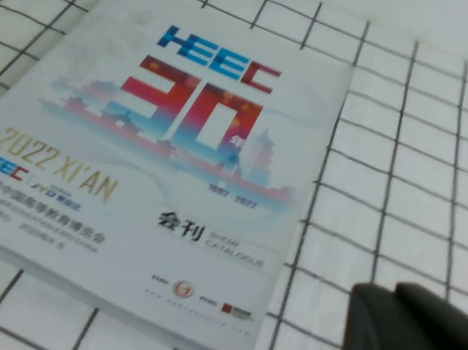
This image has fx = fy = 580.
The breadth of the book @ <141, 174> is about 8.5 inches.
The depth of the book @ <141, 174> is 15.3 inches.
